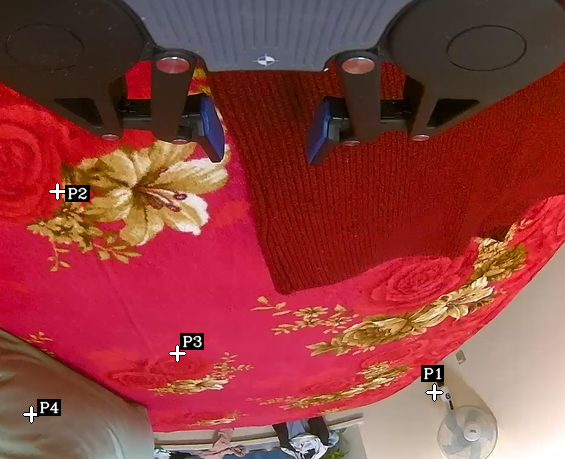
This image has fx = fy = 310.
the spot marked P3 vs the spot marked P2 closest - the spot marked P2
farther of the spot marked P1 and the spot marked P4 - the spot marked P1
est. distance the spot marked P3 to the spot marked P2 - 16 inches
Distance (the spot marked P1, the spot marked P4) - 91 inches
